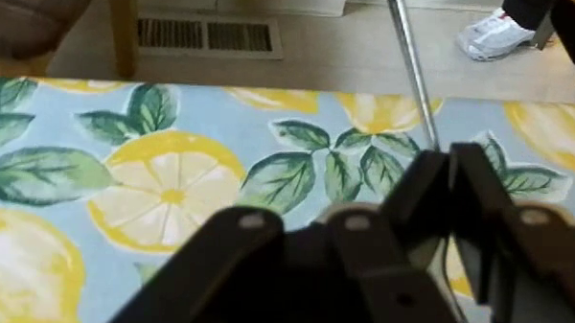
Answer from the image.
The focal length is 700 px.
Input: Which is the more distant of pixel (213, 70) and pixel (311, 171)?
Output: Pixel (213, 70).
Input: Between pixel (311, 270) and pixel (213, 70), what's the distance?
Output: Roughly 135.9 cm.
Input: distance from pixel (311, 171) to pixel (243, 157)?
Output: Roughly 3.7 cm.
